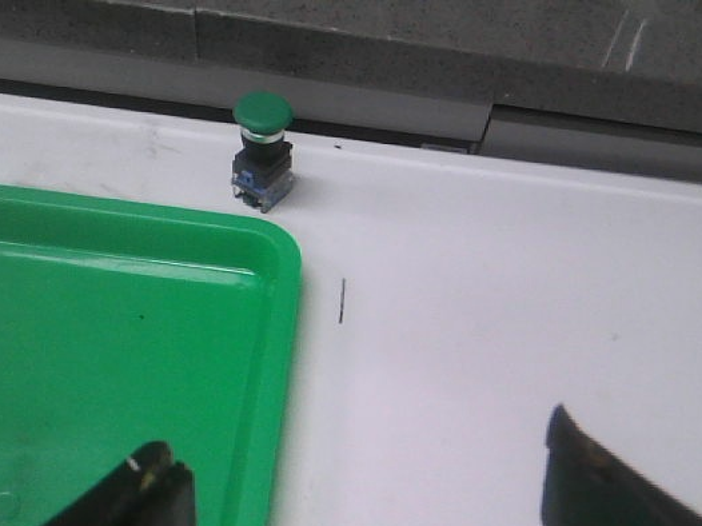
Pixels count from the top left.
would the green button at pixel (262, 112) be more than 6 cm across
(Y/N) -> N
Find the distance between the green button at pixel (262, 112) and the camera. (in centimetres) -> 42.7 cm, roughly.
